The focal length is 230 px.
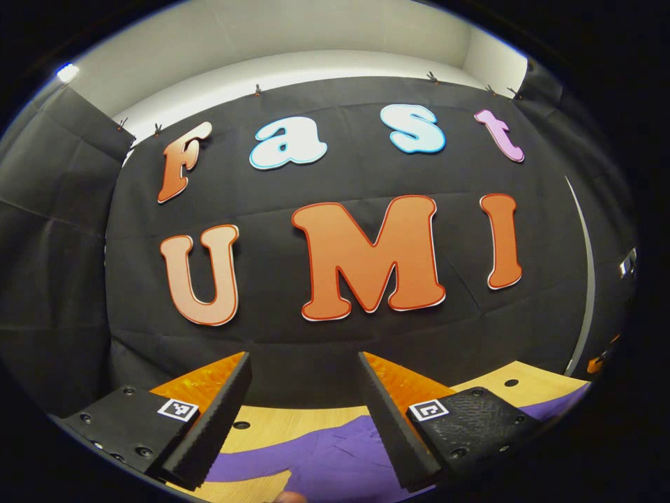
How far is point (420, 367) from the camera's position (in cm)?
52.0

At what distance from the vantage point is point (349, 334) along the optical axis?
0.544 meters

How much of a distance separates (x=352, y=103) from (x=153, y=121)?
1172 mm

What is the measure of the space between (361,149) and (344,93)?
0.351m

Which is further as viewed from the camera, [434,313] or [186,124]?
[186,124]

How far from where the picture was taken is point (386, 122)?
0.633m

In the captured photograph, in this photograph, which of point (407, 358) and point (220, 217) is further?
point (220, 217)

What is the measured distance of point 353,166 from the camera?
0.611m

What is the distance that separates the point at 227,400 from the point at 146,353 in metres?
0.874

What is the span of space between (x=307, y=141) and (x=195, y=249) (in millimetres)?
542

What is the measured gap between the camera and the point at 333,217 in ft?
1.873

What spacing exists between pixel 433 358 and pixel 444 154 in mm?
688

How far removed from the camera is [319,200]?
0.596 meters

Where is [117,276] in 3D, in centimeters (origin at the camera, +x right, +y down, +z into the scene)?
(-86.2, 11.6, 57.1)

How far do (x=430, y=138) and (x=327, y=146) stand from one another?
13.81 inches

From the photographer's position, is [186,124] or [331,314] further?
[186,124]

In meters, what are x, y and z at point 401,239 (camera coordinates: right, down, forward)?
(0.171, -0.035, 0.551)

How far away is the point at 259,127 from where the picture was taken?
0.675 meters

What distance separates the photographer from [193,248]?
24.30 inches

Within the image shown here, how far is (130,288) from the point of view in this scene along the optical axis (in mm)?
573

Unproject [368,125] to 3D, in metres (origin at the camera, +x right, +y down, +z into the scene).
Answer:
(0.127, -0.477, 0.636)
